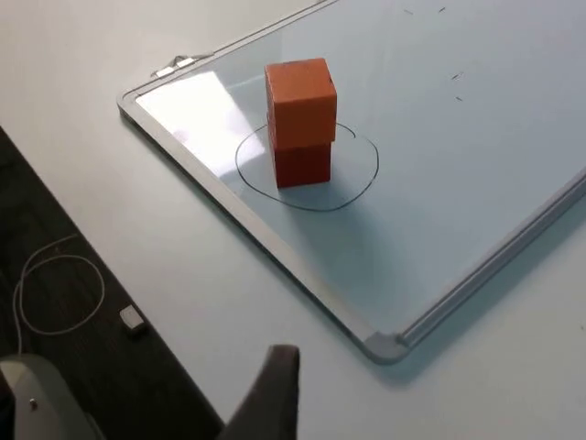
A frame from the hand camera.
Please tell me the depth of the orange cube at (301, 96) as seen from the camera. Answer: roughly 436 mm
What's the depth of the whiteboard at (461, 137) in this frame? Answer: roughly 557 mm
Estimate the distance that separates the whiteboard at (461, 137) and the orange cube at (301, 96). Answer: roughly 202 mm
